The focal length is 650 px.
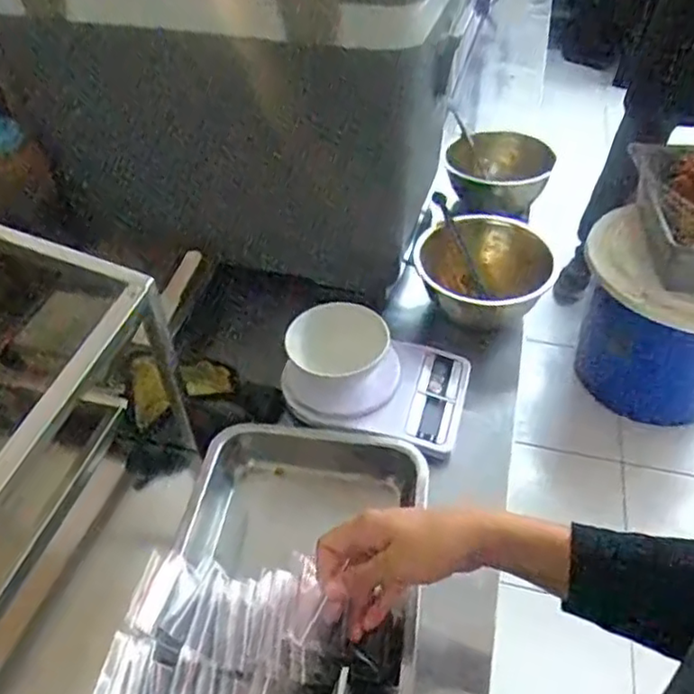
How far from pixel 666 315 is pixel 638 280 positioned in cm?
11.3

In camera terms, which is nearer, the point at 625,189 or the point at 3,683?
the point at 3,683

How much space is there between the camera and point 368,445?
629 millimetres

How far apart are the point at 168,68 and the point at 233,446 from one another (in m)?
0.411

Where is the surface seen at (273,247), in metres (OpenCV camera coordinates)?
(-0.096, -0.131, 0.848)

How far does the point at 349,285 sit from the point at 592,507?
1.148 metres

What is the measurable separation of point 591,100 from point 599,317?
1262 mm

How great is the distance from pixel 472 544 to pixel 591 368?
4.551 ft

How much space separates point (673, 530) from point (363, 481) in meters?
1.393

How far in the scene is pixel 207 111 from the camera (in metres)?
0.737

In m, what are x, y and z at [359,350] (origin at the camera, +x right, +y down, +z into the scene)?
(0.013, 0.003, 0.677)

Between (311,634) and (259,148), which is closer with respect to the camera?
(311,634)

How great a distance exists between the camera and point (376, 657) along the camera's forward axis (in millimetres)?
476

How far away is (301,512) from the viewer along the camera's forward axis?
0.652 meters

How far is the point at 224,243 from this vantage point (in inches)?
32.60

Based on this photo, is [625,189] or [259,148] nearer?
[259,148]

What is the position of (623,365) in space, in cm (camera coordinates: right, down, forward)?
(71.5, 4.8, 167.2)

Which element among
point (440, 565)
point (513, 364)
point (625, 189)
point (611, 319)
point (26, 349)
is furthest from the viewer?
point (625, 189)

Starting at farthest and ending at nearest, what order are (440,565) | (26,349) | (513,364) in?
(513,364), (26,349), (440,565)

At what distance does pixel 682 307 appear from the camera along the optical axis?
1467 mm

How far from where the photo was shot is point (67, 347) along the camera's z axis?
0.699m

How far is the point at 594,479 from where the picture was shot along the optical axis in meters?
1.679

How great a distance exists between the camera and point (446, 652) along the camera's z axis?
0.640 meters
